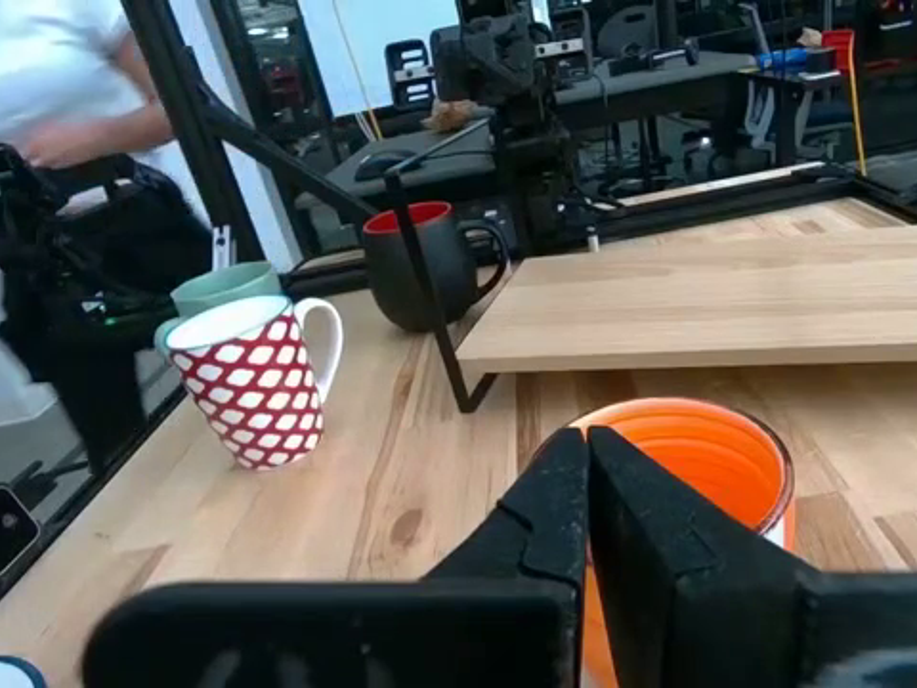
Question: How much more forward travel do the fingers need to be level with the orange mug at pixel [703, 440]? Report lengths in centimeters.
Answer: That'd be 11 cm.

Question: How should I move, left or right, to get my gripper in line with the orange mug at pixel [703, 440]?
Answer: Hmm, right.

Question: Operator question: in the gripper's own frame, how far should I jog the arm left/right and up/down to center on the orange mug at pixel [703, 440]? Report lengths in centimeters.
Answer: The gripper should go 6 cm to the right and 6 cm down.

